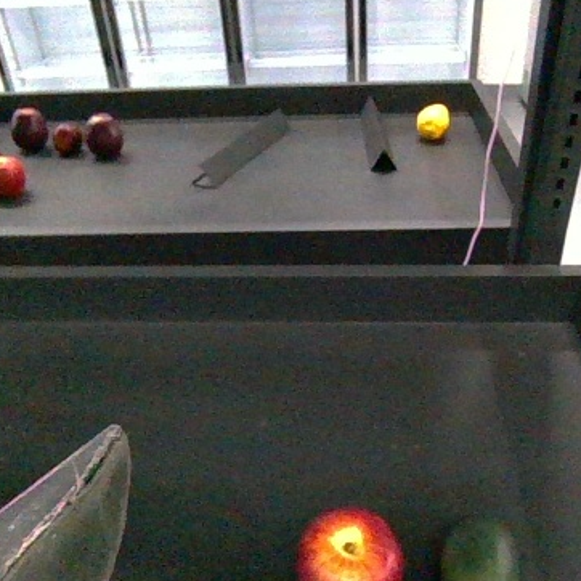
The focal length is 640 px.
Align with the avocado: left or right? Reply in plain English.

Going by the photo, right.

gap between jaw tips and the apple? Roughly is fine. Reply in plain English.

39 cm.

How far is the avocado from me, looking through this camera? Roughly is fine. Reply in plain English.

That's 47 cm.

